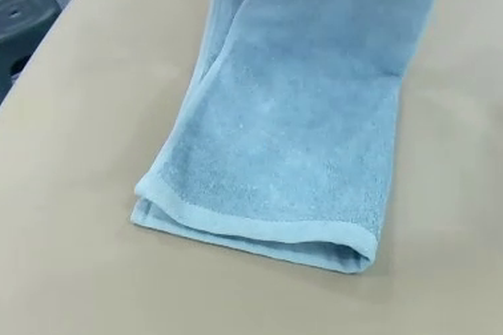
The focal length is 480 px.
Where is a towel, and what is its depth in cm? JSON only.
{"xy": [274, 165], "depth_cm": 35.3}
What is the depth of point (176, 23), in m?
0.439
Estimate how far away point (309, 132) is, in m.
0.372
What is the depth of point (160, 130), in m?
0.363
